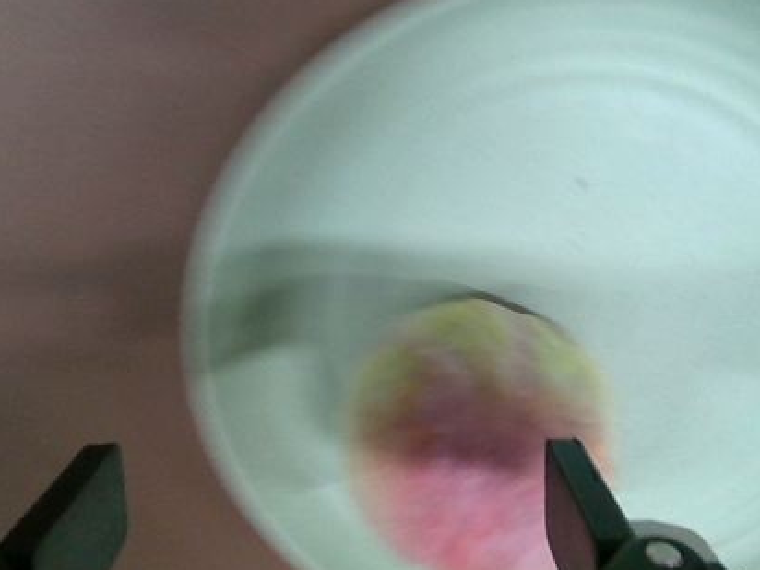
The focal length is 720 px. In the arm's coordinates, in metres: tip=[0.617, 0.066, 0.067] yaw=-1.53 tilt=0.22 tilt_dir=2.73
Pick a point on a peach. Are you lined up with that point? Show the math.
Peach: pixel (482, 471)
Going straight down, the gripper lands at: (364, 331)
Error right in the image ~ 0.035 m
Error up in the image ~ -0.019 m
Image right, in the arm's axes = (cos(yaw), sin(yaw)) = (cos(-1.53), sin(-1.53)) = (0.041, -0.999)
Image up, in the arm's axes = (-sin(yaw), cos(yaw)) = (0.999, 0.041)
Move = error right * image right + error up * image up = 0.035 * (0.041, -0.999) + (-0.019) * (0.999, 0.041) = (-0.018, -0.036) m
Goal = tip + move = (0.617, 0.066) + (-0.018, -0.036) = (0.599, 0.030) m
Length of the move = sqrt((-0.018)**2 + (-0.036)**2) = 0.040 m
Lined up (within 0.02 m)? 0.040 >= 0.02, so no
